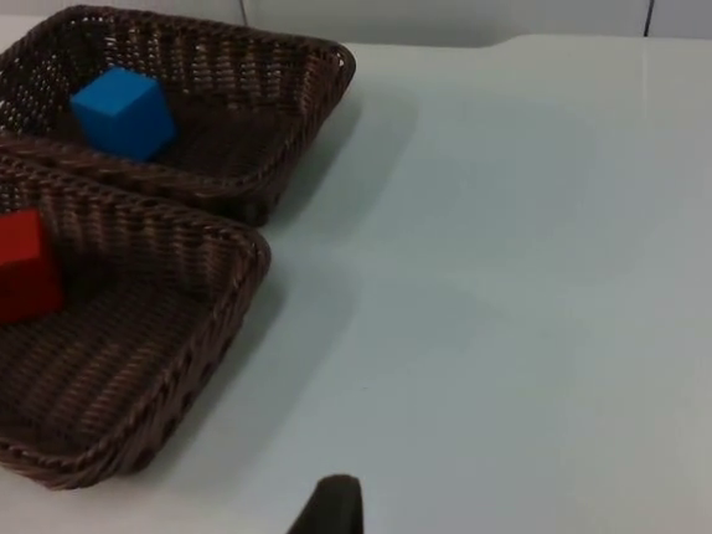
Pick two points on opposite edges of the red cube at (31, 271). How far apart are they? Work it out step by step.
Actual size ≈ 7.2 cm
Edge pixels: (31, 209), (31, 317)
Size in the image = 317 - 209 = 108 px
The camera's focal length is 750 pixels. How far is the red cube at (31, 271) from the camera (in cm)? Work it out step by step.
Distance from the camera = focal length · actual size / size in the image = 750 · 7.2 / 108 = 50.0 cm
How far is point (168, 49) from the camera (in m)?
0.656
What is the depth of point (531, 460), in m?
0.436
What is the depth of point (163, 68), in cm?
66.8
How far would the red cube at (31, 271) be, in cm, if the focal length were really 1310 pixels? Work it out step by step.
Distance from the camera = focal length · actual size / size in the image = 1310 · 7.2 / 108 = 87.3 cm
